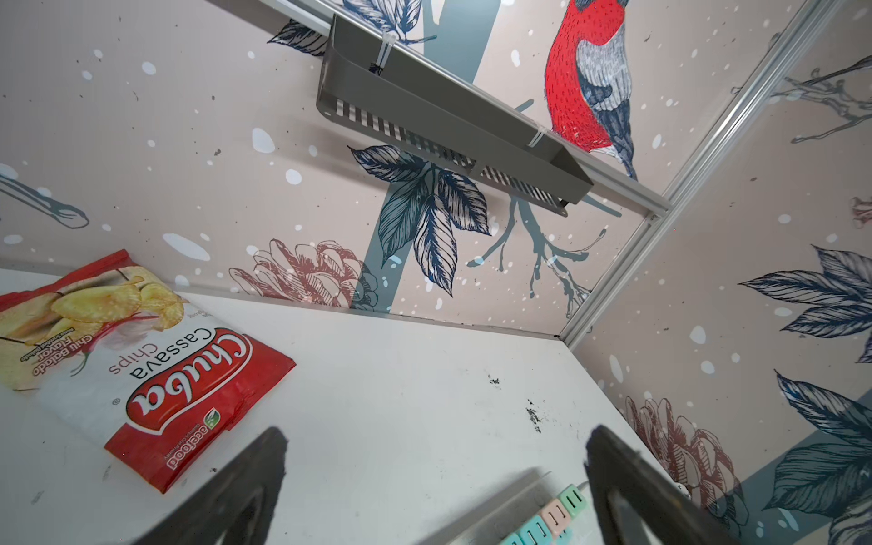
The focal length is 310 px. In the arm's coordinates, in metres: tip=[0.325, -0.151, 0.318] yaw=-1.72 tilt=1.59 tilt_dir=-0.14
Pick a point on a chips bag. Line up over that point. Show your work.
Chips bag: at (141, 369)
Spot straight below the gripper: below the picture
Offset right in the picture ~ -0.221 m
Offset up in the picture ~ 0.189 m
Picture right, in the arm's axes = (cos(yaw), sin(yaw)) = (cos(-1.72), sin(-1.72)) = (-0.149, -0.989)
Picture up, in the arm's axes = (-sin(yaw), cos(yaw)) = (0.989, -0.149)
Move = offset right * picture right + offset up * picture up = -0.221 * (-0.149, -0.989) + 0.189 * (0.989, -0.149) = (0.220, 0.190) m
Target = tip + move = (0.325, -0.151) + (0.220, 0.190) = (0.545, 0.039) m
Distance to move = sqrt(0.220**2 + 0.190**2) = 0.291 m
Lined up before the move (within 0.02 m)? 0.291 >= 0.02, so no
